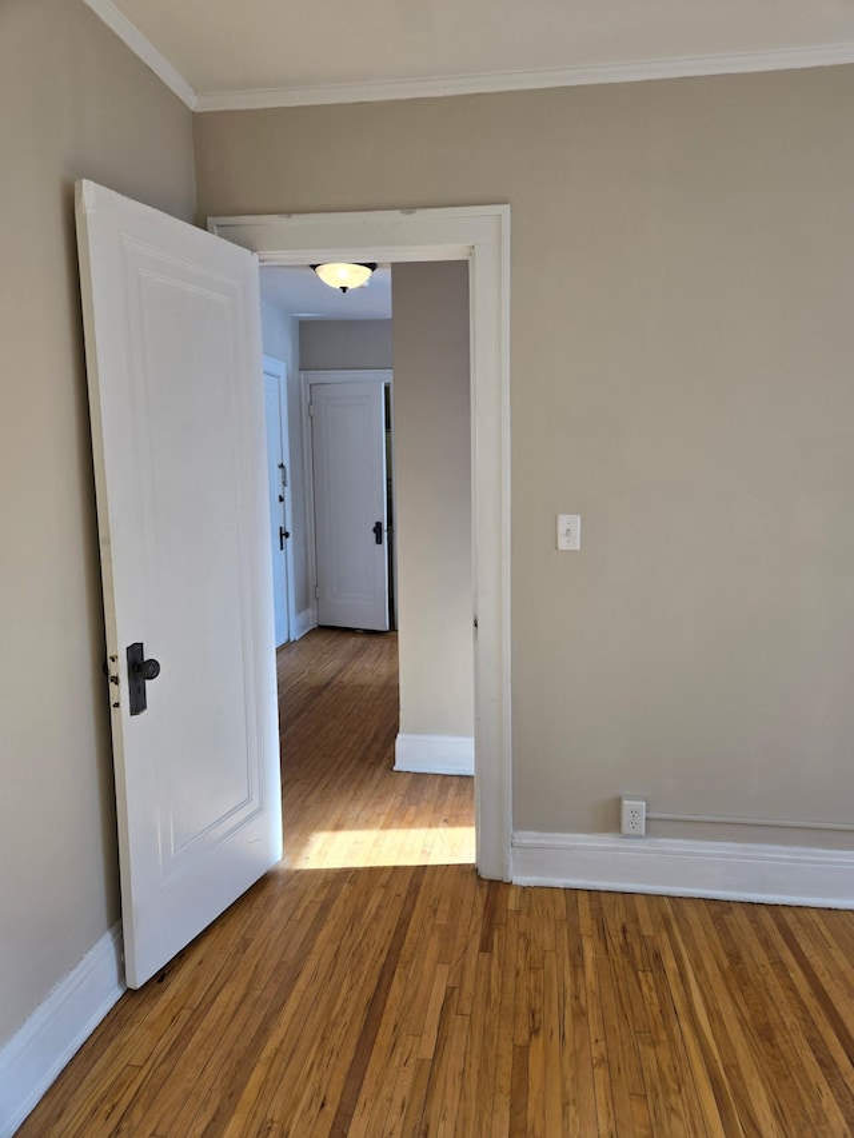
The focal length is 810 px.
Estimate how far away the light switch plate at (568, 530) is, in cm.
259.2
